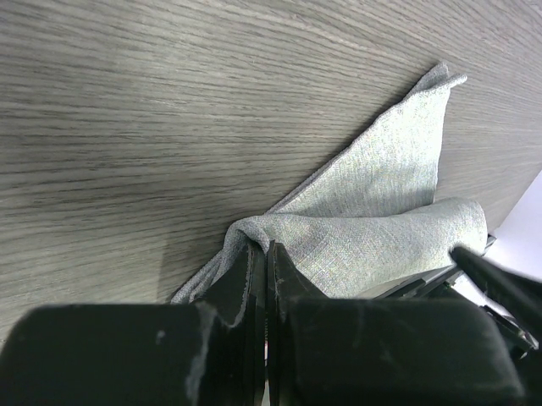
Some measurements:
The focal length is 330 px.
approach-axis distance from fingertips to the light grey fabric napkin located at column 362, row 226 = 29 millimetres
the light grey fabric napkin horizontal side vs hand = right
